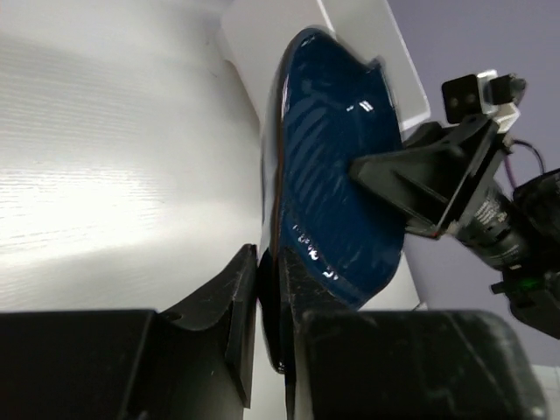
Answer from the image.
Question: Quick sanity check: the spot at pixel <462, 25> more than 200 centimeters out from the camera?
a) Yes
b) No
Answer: b)

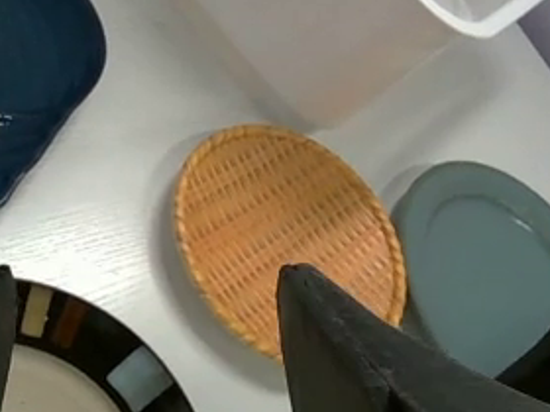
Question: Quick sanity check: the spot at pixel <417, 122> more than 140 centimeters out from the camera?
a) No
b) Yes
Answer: a)

